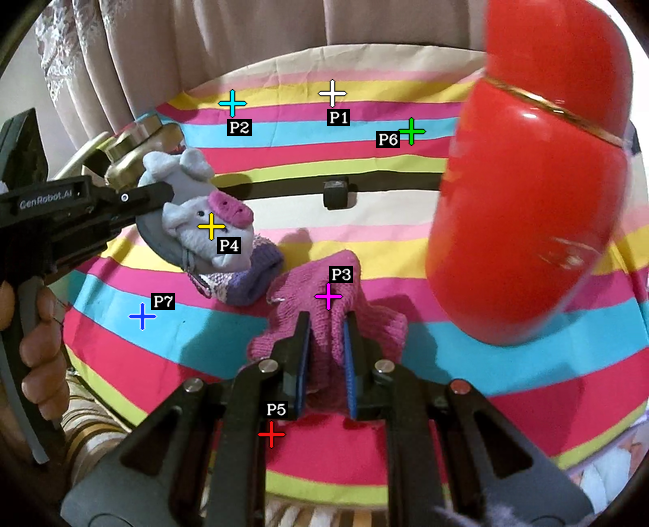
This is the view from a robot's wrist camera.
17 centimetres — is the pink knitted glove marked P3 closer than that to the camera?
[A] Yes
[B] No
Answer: [A]
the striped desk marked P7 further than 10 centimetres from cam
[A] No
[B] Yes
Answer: [B]
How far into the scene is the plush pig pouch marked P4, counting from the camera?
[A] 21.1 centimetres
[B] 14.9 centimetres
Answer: [B]
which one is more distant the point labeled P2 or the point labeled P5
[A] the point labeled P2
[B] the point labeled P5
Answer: [A]
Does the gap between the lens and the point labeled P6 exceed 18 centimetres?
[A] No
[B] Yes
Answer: [B]
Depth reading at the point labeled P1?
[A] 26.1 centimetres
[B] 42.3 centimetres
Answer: [B]
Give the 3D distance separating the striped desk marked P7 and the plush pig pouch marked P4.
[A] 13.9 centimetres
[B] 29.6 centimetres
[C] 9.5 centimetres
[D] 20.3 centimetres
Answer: [D]
